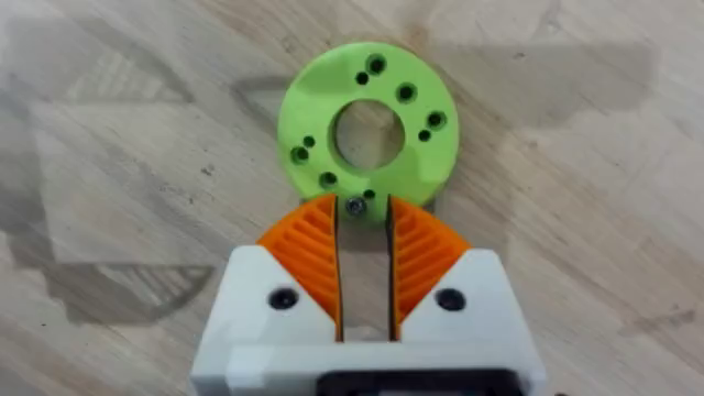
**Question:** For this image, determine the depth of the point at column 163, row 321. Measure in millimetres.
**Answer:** 245 mm.

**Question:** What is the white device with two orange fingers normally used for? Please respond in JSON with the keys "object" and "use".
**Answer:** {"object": "gripper", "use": "grasping and holding objects"}

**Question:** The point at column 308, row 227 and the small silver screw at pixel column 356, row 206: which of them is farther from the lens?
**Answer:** The small silver screw at pixel column 356, row 206.

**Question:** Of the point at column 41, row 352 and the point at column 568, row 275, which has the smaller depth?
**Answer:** The point at column 568, row 275.

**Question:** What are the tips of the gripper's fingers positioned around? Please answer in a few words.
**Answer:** A small screw at the ring's edge

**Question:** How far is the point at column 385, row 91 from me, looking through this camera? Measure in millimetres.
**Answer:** 183 mm.

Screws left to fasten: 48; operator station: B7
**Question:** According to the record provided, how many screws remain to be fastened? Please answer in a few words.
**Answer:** 48 screws

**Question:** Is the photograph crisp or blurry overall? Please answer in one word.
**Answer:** Blurry

